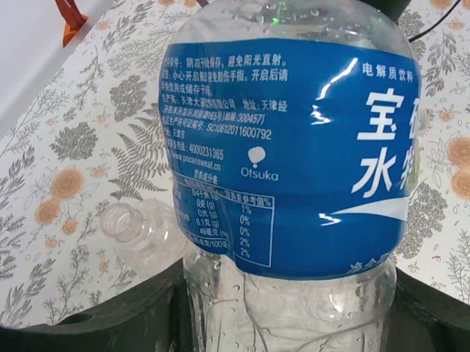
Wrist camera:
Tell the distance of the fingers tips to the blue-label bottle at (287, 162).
3 inches
